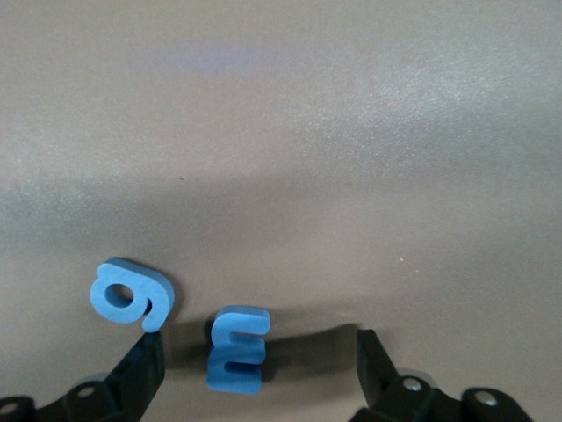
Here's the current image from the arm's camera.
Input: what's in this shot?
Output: Two blue letter-shaped pieces on a plain greyish-beige surface, with black gripper fingers at the bottom edge.
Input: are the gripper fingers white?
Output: No, the gripper fingers are black.
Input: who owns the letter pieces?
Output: Can't tell who owns them from the photo.
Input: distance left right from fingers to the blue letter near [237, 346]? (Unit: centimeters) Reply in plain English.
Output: 0.9 cm to the left, more or less.
